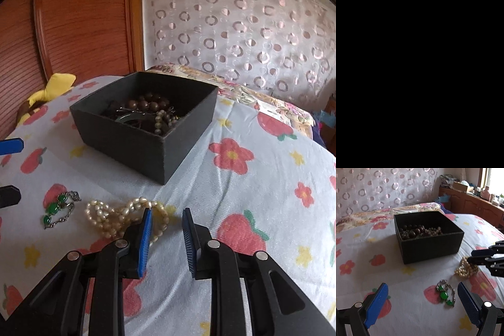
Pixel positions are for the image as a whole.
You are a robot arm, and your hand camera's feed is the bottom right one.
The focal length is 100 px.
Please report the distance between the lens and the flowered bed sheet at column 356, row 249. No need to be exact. 23 cm.
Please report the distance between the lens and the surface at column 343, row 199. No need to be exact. 134 cm.
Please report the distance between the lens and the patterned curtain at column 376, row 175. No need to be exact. 136 cm.
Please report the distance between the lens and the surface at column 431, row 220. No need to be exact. 29 cm.
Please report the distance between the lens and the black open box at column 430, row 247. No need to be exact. 19 cm.
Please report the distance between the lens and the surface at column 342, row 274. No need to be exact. 17 cm.
